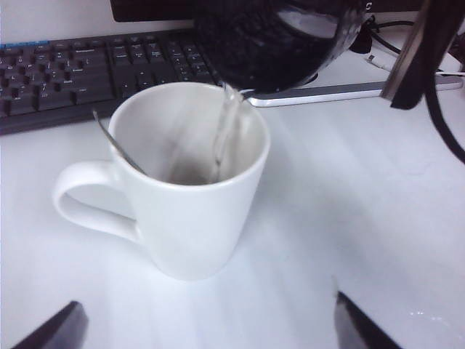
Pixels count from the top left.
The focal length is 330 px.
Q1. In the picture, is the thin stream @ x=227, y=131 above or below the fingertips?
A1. above

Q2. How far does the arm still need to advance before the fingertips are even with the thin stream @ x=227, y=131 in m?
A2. 0.137

